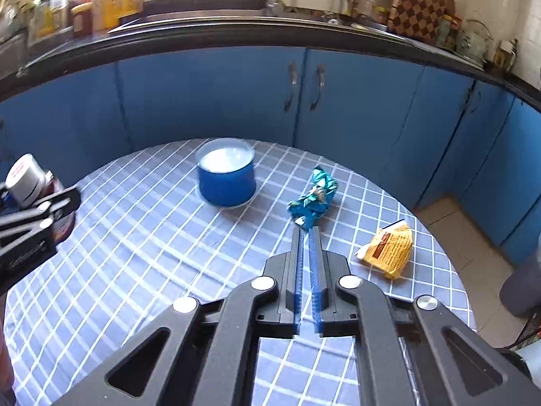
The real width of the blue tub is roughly 69 mm.
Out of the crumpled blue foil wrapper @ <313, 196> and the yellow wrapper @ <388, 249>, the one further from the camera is the crumpled blue foil wrapper.
